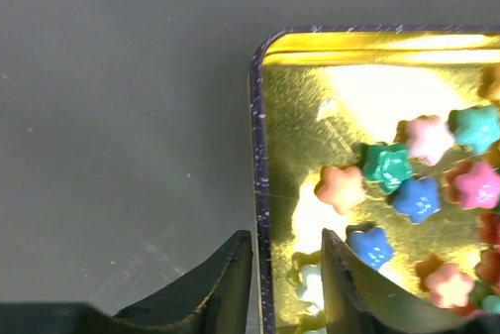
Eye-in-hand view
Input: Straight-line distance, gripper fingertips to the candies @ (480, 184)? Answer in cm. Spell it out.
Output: eleven centimetres
